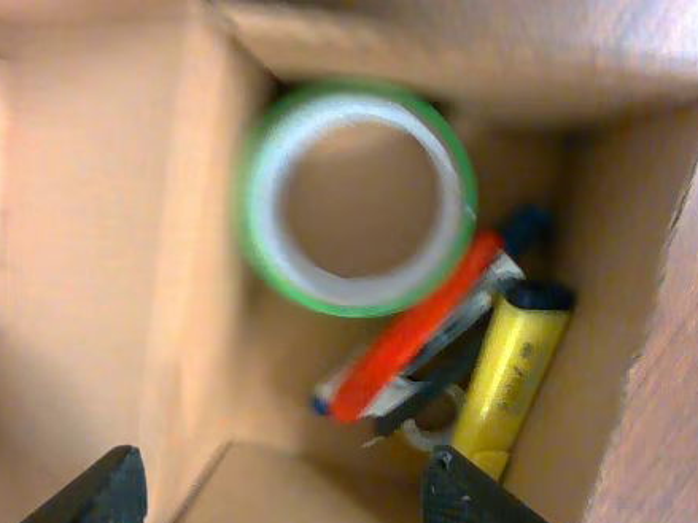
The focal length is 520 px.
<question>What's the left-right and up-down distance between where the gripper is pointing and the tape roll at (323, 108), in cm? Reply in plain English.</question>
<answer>The end effector points straight at the tape roll at (323, 108) after shifting 1.5 centimeters to the right and 4.4 centimeters up.</answer>
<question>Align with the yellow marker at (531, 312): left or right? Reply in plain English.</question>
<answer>The side of the gripper that the yellow marker is on is the right.</answer>
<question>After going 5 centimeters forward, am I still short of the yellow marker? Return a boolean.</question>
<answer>true</answer>
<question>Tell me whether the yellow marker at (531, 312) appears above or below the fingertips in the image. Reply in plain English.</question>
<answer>In the image, the yellow marker at (531, 312) is above the fingertips.</answer>
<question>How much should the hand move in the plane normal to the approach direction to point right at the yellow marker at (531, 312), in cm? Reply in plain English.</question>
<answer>The sideways and vertical offset from the gripper's axis to the yellow marker at (531, 312) is 9.2 centimeters to the right and 2.1 centimeters down.</answer>
